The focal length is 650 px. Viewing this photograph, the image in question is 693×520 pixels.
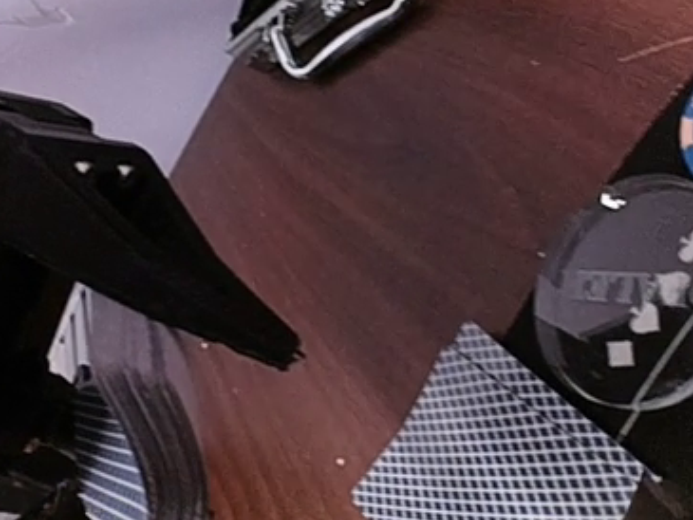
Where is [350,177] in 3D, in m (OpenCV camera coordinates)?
(0.002, -0.037, 0.289)

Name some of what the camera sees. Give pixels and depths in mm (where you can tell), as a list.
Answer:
- face-down card [505,507]: 166 mm
- clear dealer disc [644,293]
- deck [126,471]

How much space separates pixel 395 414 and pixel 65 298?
0.375ft

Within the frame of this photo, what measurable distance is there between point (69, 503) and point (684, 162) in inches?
6.27

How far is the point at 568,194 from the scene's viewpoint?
18.8 cm

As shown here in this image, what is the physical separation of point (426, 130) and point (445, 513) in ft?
0.49

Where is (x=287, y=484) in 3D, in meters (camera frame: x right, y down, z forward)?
(-0.024, 0.091, 0.250)

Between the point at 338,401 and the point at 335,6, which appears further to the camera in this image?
the point at 335,6

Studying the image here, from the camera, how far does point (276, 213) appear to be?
0.33 meters

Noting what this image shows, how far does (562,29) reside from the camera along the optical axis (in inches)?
8.28

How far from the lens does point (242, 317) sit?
0.14 m

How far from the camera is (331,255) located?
0.28m

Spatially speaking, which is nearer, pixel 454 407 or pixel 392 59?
pixel 454 407

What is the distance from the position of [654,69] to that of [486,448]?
12.3 cm

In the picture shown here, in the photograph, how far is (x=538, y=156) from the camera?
0.666 ft

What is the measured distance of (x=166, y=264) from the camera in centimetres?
13.3

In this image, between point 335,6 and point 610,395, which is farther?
point 335,6

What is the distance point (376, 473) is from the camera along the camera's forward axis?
0.676 feet
